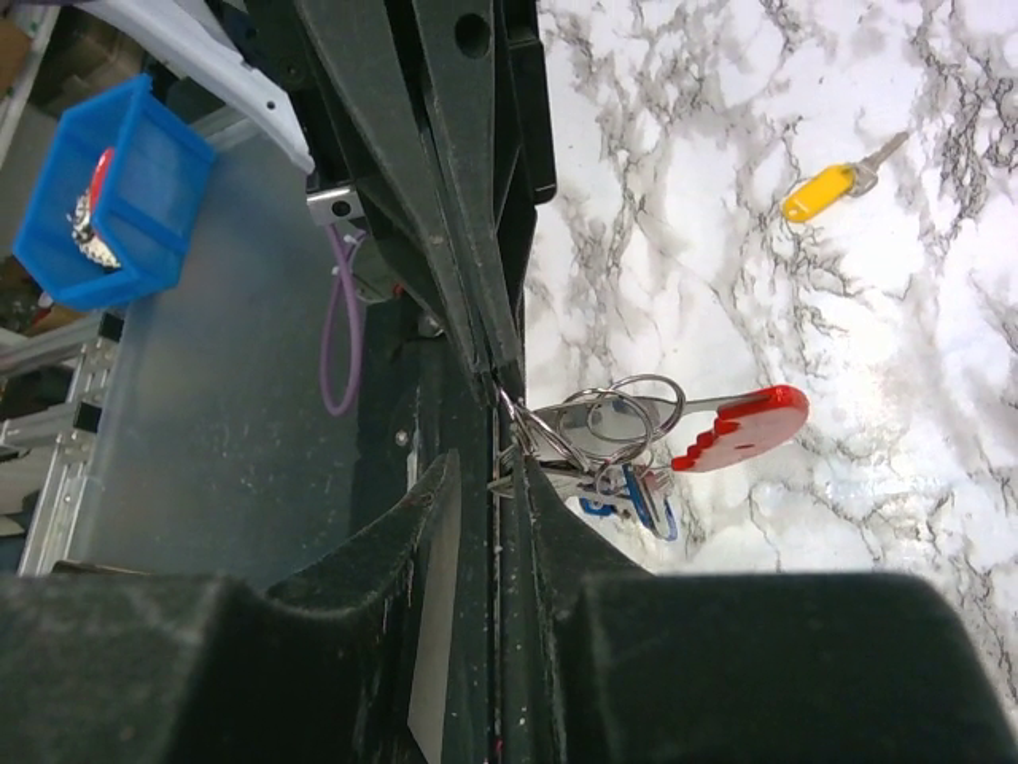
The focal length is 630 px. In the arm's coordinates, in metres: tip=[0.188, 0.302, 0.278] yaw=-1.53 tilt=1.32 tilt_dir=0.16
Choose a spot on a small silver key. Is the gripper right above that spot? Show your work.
Small silver key: pixel (864, 182)
Where the gripper would land: (698, 580)
Offset right in the image ≈ 0.140 m
Offset up in the image ≈ 0.237 m
Image right, in the arm's axes = (cos(yaw), sin(yaw)) = (cos(-1.53), sin(-1.53)) = (0.041, -0.999)
Image up, in the arm's axes = (-sin(yaw), cos(yaw)) = (0.999, 0.041)
Move = offset right × image right + offset up × image up = 0.140 × (0.041, -0.999) + 0.237 × (0.999, 0.041) = (0.243, -0.130) m
New position = tip + move = (0.188, 0.302) + (0.243, -0.130) = (0.431, 0.172) m
Length of the move = √(0.243² + (-0.130)²) = 0.276 m
Lined up (within 0.02 m)? 0.276 ≥ 0.02, so no
